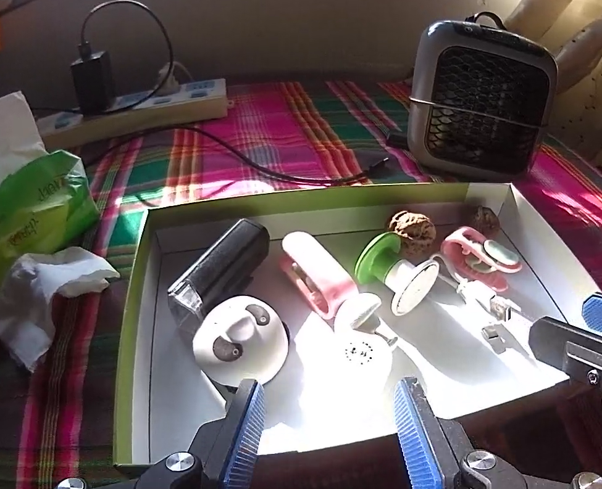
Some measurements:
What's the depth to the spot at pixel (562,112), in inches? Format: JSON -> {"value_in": 23.9}
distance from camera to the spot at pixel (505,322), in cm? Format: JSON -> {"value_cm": 18.9}
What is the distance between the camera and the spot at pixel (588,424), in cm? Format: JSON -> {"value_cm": 13.9}
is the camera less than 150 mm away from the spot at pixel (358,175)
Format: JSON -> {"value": false}
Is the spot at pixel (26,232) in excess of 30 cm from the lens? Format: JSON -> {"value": false}
